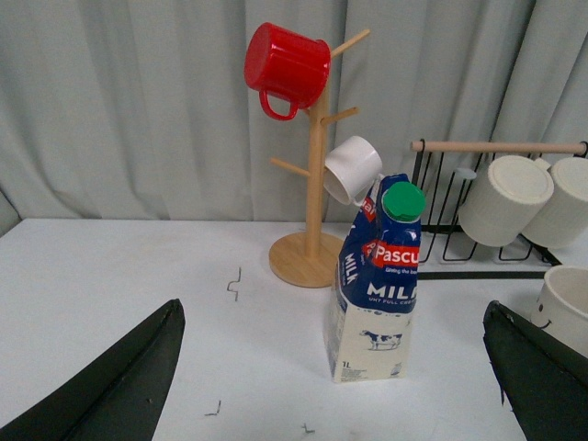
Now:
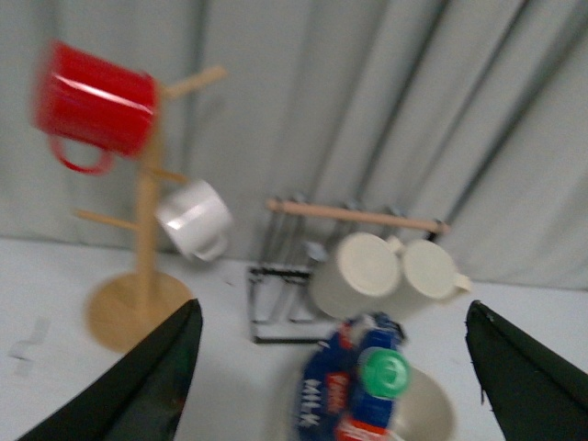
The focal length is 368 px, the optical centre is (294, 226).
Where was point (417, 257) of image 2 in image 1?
[569, 170]
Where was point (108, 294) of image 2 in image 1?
[284, 248]
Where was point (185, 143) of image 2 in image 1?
[335, 110]
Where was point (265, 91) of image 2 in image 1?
[399, 48]
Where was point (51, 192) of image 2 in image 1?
[234, 172]
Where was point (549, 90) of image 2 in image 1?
out of view
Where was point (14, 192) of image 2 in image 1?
[209, 176]
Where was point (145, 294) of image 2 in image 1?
[316, 240]
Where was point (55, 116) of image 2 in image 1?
[267, 76]
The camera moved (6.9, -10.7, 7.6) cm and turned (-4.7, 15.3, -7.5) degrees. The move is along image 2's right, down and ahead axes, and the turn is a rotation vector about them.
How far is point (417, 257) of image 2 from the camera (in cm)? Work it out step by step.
Match in image 1: (569, 170)
Lens distortion: small
Corrected for the turn = (569, 170) rotated by (4.7, -15.3, 7.5) degrees = (447, 175)
Shift in y = 175 − 257 = -82 px
Pixels from centre = 175 − 226 = -51 px
Depth = (focal length × move down − pixels from centre × move ahead) ÷ shift = (368 × (-10.7) − (-51) × 7.6) ÷ (-82) = (-3937.6 − (-387.6)) ÷ (-82) = -3550 ÷ (-82) = 43.3 cm
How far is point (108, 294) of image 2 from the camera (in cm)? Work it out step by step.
Match in image 1: (284, 248)
Lens distortion: small
Corrected for the turn = (284, 248) rotated by (4.7, -15.3, 7.5) degrees = (182, 210)
Shift in y = 210 − 294 = -84 px
Pixels from centre = 210 − 226 = -16 px
Depth = (focal length × move down − pixels from centre × move ahead) ÷ shift = (368 × (-10.7) − (-16) × 7.6) ÷ (-84) = (-3937.6 − (-121.6)) ÷ (-84) = -3816 ÷ (-84) = 45.4 cm
